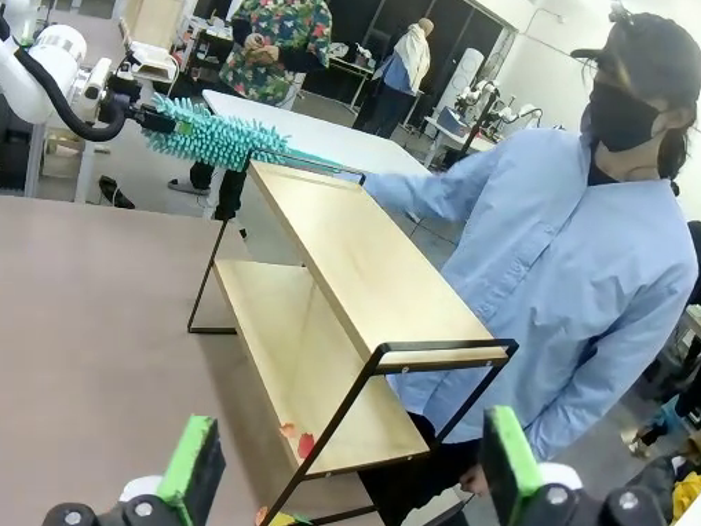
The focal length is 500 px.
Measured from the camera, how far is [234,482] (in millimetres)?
606

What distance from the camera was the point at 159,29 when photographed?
193.3 centimetres

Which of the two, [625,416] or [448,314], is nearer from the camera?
[448,314]

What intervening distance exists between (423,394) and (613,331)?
0.318 m

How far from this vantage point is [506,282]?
0.714 metres

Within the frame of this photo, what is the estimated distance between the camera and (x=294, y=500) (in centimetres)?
61.7

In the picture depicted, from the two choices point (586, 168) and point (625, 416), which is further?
point (625, 416)

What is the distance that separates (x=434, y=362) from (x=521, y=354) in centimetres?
26.4

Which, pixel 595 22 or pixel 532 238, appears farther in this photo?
pixel 595 22

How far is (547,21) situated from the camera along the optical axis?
16.819 ft

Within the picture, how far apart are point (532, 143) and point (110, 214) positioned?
838 mm

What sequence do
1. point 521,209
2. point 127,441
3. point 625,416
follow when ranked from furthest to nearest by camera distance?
point 625,416 → point 521,209 → point 127,441

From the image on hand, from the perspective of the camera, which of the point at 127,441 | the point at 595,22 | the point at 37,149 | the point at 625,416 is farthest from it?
the point at 595,22

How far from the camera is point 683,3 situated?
11.872 feet

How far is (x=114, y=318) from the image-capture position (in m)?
0.761

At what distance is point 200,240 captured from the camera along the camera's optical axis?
3.359ft

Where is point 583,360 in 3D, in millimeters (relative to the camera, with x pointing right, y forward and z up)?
(358, 706, -145)

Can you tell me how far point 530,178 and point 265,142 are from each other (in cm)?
46.1

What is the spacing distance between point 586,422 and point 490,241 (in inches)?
12.26

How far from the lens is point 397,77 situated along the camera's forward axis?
4388mm

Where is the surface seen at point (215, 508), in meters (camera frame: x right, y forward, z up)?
(-0.165, 0.564, -0.309)

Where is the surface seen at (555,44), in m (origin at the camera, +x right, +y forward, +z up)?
(2.379, 5.079, 2.486)

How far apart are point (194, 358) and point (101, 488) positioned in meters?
0.277
